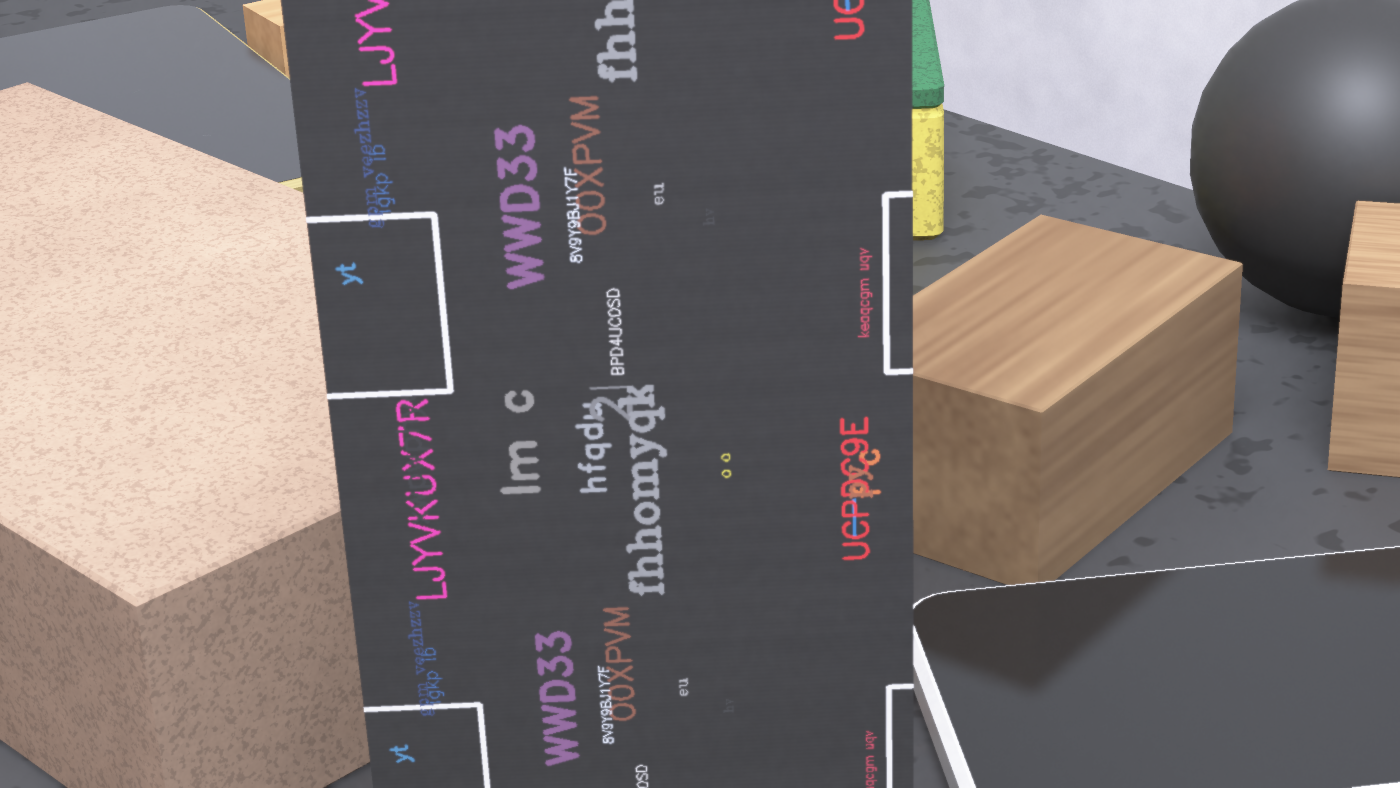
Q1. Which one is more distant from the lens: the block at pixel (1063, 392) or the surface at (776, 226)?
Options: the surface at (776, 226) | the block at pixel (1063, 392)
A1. the block at pixel (1063, 392)

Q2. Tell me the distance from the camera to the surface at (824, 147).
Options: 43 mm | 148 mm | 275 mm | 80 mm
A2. 275 mm

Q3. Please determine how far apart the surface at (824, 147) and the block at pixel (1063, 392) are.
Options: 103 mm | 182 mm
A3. 182 mm

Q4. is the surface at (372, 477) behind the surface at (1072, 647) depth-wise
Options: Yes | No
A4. No

